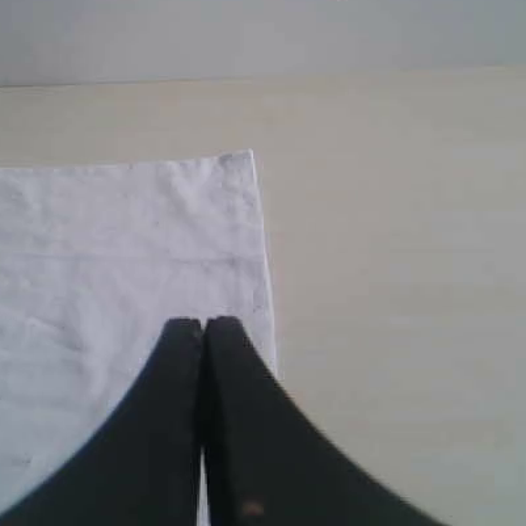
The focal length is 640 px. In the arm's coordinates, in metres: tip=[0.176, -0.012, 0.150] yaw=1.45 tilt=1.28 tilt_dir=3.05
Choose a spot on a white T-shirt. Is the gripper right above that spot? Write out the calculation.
White T-shirt: at (5, 291)
Going straight down, the gripper lands: below the picture
Offset right in the picture ≈ -0.136 m
Offset up in the picture ≈ 0.213 m
Picture right, in the arm's axes = (cos(yaw), sin(yaw)) = (cos(1.45), sin(1.45)) = (0.121, 0.993)
Picture up, in the arm's axes = (-sin(yaw), cos(yaw)) = (-0.993, 0.121)
Move = offset right × picture right + offset up × picture up = -0.136 × (0.121, 0.993) + 0.213 × (-0.993, 0.121) = (-0.228, -0.109) m
Target = tip + move = (0.176, -0.012) + (-0.228, -0.109) = (-0.052, -0.121) m
Distance to move = √((-0.228)² + (-0.109)²) = 0.253 m
Lined up (within 0.02 m)? 0.253 ≥ 0.02, so no
